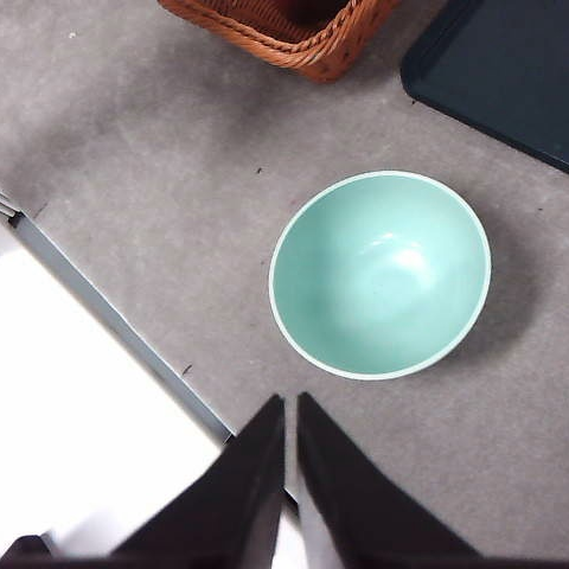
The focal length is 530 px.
The span of the bowl from edge to edge is 12.4 cm.
The bowl sits 34.2 cm from the camera.
